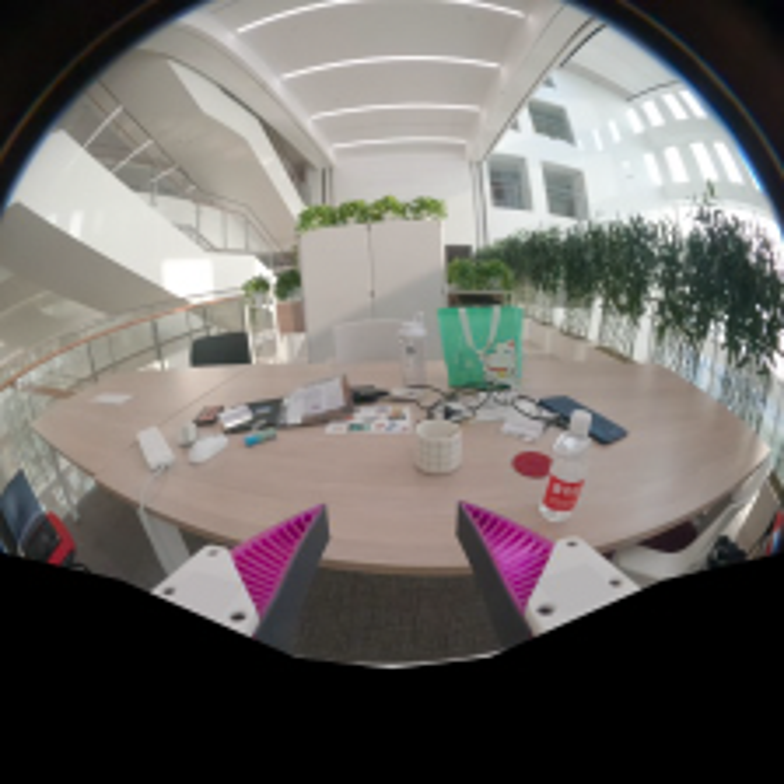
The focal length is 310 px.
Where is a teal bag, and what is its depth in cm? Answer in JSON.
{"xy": [484, 348], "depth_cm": 87.7}
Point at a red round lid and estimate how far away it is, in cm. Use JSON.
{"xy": [530, 463], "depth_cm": 55.0}
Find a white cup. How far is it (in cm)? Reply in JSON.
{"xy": [439, 442], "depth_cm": 51.9}
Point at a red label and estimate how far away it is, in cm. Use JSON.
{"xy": [558, 495], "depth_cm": 37.7}
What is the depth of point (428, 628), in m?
0.986
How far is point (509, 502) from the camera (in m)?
0.453
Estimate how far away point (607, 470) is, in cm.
48.4
